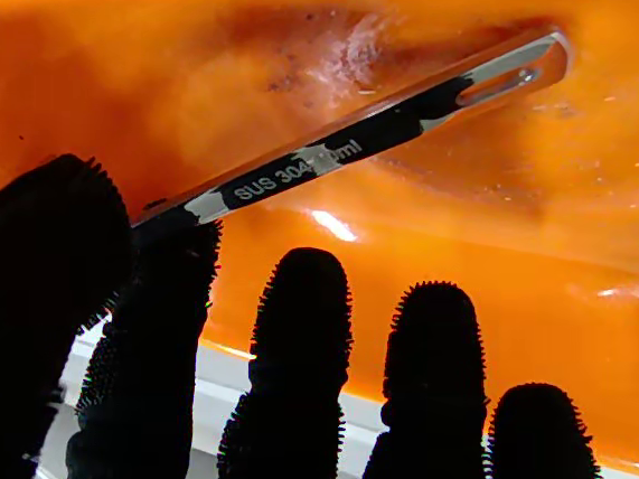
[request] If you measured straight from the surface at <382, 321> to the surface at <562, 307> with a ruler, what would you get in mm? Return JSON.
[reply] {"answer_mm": 42}
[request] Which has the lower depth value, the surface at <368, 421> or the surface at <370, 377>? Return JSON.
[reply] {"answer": "surface at <370, 377>"}
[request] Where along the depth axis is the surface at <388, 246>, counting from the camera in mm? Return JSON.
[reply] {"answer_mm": 156}
